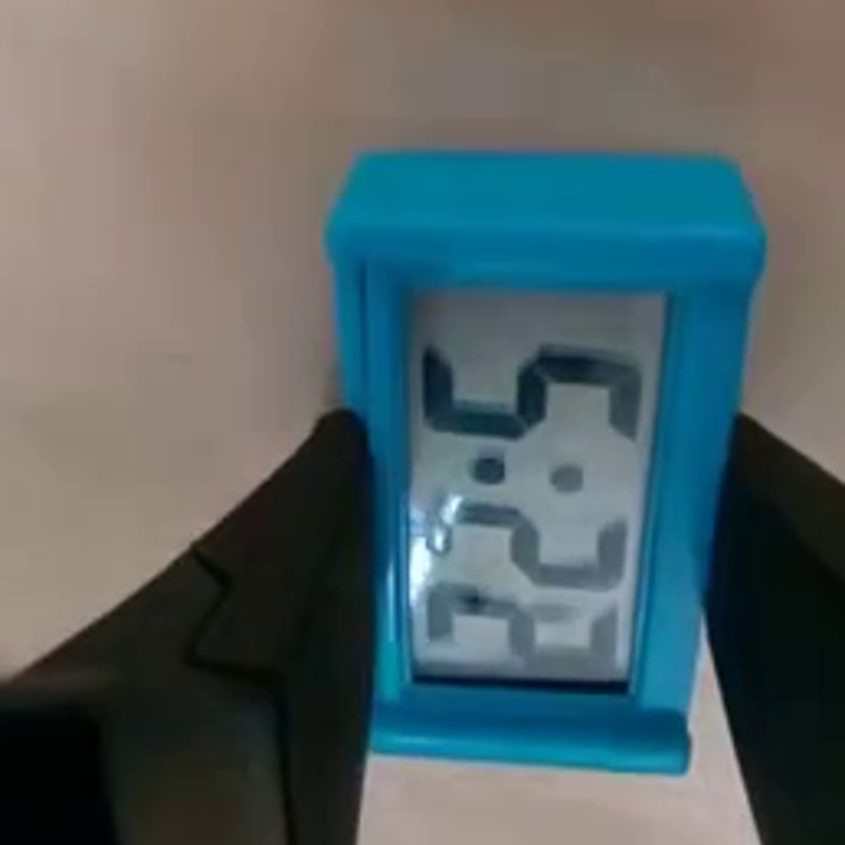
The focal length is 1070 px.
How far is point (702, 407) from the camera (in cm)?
9.4
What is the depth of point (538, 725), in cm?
10.8
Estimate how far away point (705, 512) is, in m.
0.093
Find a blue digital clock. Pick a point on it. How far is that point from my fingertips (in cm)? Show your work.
Where the fingertips would meet: at (551, 462), depth ≈ 10.9 cm
Blue digital clock: at (542, 270), depth ≈ 9.3 cm
Forward = object depth - fingertip depth = 9.3 - 10.9 = -1.6 cm
Right of the fingertips ≈ -0.2 cm
Down from the fingertips ≈ -1.9 cm
Total distance = √(forward² + right² + down²) = √((-1.6)² + (-0.2)² + (-1.9)²) = 2.5 cm
